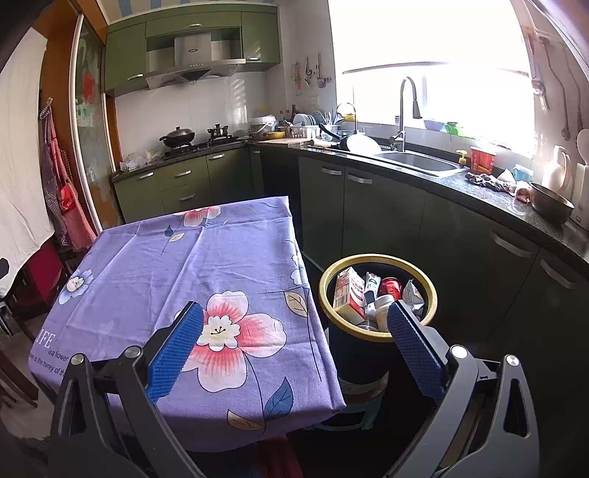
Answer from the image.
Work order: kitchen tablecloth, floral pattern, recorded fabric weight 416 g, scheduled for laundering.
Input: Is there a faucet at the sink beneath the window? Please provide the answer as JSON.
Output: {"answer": "yes"}
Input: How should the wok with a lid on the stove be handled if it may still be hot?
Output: It should be lifted by its handles with heat-resistant protection and kept level.
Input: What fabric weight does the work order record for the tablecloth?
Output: The work order records a fabric weight of 416 g.
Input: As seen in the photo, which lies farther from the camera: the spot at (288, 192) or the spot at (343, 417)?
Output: The spot at (288, 192)
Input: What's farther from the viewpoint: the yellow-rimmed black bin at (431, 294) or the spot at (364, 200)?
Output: The spot at (364, 200)
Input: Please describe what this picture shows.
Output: The picture shows a kitchen with dark green cabinets, a table covered by a purple floral tablecloth, a bin containing discarded packaging, and two blue-padded gripper fingers in the foreground.
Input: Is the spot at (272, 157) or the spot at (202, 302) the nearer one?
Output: The spot at (202, 302)
